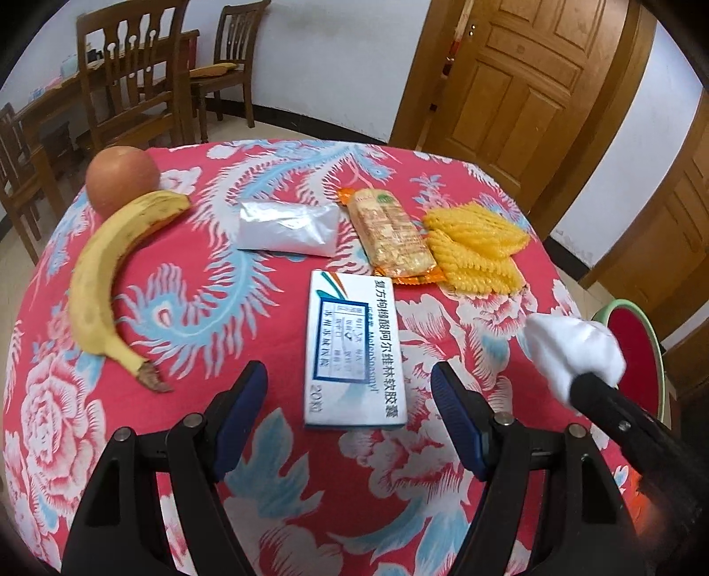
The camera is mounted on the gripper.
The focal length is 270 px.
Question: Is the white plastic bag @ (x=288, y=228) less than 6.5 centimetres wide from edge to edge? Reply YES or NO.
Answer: YES

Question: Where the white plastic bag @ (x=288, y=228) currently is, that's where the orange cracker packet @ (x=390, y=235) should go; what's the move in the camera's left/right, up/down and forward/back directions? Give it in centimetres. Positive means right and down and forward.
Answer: (-6.9, -0.1, -1.8)

